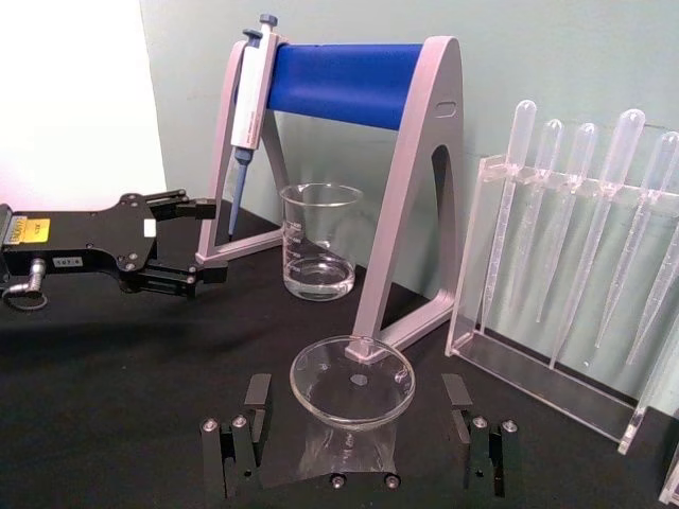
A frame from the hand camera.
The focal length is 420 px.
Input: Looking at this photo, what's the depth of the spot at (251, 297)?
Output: 482 mm.
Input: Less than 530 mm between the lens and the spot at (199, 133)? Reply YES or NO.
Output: NO.
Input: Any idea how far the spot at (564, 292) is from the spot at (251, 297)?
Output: 323 mm.
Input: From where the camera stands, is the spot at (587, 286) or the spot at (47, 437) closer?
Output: The spot at (47, 437).
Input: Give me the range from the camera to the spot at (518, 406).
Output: 340 mm.
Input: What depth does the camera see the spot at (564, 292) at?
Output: 376 mm.
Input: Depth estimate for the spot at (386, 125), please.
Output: 347 mm.
